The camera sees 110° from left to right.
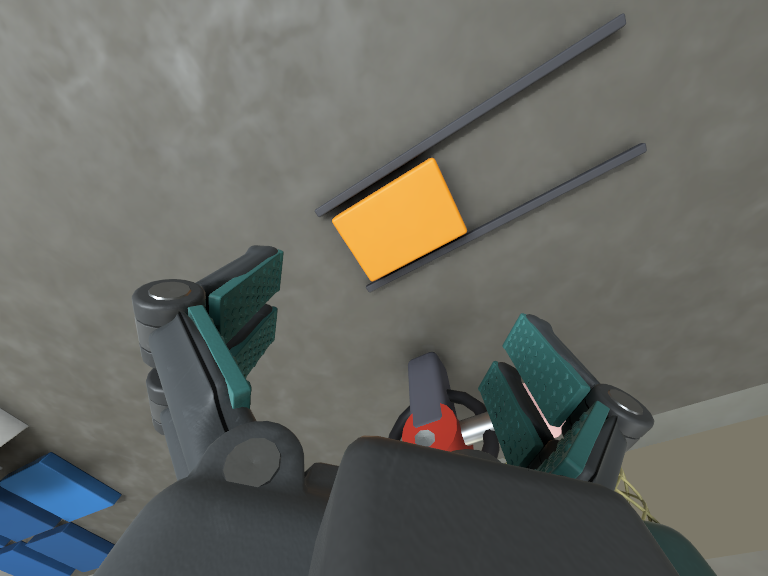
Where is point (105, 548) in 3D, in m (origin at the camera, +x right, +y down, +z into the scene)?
(-0.766, 0.717, 0.747)

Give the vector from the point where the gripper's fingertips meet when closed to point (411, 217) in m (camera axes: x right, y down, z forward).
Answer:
(0.027, -0.098, 0.167)

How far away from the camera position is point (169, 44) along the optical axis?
269mm

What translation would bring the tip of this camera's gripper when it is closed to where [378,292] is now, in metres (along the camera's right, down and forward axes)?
(-0.011, -0.013, 0.245)

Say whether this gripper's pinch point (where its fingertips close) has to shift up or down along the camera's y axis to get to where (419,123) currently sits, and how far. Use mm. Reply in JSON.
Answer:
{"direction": "up", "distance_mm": 194}

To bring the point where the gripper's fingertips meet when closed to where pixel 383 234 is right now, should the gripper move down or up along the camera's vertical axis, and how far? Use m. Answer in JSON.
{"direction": "up", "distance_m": 0.081}

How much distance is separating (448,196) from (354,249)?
0.120m

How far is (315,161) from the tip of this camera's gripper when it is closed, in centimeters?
25.3

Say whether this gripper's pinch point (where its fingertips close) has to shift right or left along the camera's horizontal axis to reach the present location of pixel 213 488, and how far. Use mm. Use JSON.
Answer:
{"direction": "left", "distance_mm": 27}

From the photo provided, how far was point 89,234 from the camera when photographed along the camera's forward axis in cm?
36.1

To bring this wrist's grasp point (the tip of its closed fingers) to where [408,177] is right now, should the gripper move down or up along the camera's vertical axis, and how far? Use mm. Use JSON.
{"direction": "up", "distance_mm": 135}

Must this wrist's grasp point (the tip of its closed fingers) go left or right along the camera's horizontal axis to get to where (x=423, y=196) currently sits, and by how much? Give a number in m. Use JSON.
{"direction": "right", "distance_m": 0.039}

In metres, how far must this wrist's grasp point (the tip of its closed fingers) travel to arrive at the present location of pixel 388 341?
0.288

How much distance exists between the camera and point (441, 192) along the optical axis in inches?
11.38

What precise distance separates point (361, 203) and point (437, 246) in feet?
0.325

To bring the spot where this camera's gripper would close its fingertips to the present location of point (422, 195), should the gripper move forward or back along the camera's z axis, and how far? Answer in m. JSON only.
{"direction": "forward", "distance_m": 0.157}

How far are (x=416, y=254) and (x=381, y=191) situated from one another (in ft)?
0.267

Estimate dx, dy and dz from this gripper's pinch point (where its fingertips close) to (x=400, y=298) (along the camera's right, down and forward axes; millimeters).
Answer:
(20, -4, 248)

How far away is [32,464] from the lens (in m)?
0.572

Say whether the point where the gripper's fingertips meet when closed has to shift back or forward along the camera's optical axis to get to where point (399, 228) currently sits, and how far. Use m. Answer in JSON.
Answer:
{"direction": "forward", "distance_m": 0.173}
